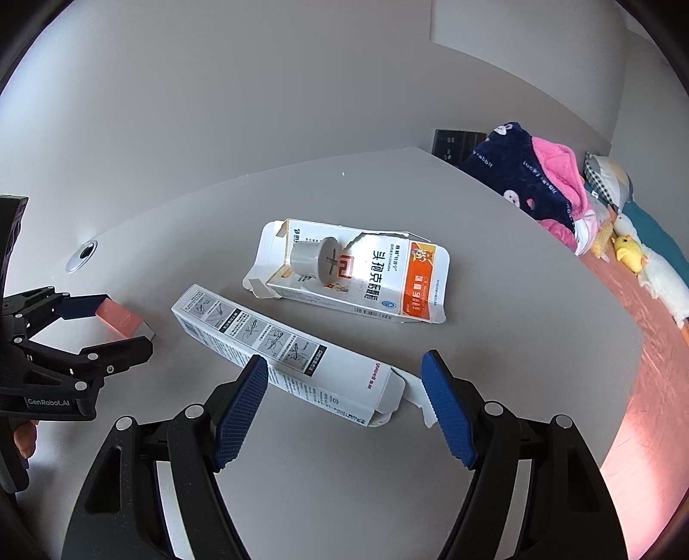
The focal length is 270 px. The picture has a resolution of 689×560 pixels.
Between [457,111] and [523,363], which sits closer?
[523,363]

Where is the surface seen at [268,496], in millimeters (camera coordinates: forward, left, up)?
(102, 40, -107)

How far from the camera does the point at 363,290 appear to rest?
0.183 metres

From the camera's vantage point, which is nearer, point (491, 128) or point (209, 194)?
point (209, 194)

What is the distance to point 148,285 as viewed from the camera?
19.6cm

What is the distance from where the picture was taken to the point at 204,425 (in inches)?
2.59

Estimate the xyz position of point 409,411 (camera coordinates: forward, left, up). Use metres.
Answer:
(0.137, -0.037, -0.069)

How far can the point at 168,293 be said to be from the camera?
191 millimetres

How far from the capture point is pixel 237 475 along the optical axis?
0.108 meters

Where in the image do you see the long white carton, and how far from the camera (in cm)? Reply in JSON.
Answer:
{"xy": [284, 353], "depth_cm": 13.2}

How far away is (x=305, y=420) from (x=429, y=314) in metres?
0.100

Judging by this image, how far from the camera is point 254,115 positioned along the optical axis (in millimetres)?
277

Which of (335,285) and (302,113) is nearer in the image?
(335,285)

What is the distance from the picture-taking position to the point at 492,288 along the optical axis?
0.201 metres

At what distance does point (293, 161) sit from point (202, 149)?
0.450 feet

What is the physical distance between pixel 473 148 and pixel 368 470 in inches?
24.39

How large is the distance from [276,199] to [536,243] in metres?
0.311

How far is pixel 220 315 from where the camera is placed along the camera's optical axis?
0.146 metres
